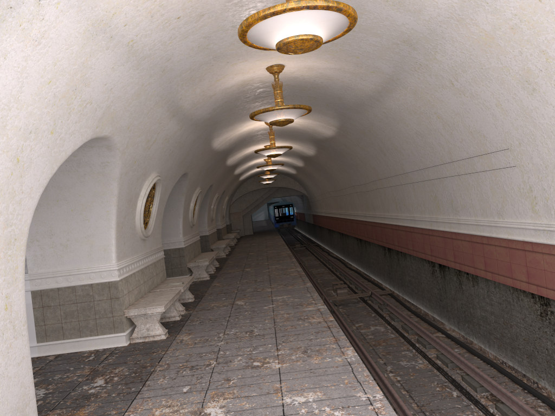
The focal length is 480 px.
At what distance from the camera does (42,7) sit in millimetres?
3225

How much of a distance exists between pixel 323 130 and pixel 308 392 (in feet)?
30.2

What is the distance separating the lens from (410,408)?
20.5 feet

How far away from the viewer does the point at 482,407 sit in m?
6.19

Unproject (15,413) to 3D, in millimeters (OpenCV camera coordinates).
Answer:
(-2200, 1730, 4044)

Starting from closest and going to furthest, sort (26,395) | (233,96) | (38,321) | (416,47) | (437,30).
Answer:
(26,395) → (437,30) → (416,47) → (38,321) → (233,96)

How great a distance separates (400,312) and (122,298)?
597cm

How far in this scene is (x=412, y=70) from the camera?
258 inches

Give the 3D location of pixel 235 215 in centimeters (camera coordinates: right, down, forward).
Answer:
(-291, 55, 3334)

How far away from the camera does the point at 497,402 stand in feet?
20.1

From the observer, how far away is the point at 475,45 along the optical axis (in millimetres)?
5120

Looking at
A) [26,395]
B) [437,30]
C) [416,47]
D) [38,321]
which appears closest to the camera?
[26,395]

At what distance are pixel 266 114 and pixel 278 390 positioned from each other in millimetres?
4213

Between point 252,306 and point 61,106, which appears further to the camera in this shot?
point 252,306

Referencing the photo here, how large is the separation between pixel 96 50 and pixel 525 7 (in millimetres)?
3738

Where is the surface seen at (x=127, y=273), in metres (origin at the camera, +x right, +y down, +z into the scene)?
(-2.38, 1.03, 7.60)

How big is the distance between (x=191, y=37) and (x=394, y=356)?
21.1 feet

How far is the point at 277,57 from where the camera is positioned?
7.20 meters

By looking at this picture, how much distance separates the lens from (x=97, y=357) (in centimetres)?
667

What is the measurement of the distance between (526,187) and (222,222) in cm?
2108

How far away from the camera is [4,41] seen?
10.3 feet

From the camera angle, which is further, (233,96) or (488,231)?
(233,96)

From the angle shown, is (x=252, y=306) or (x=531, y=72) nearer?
(x=531, y=72)
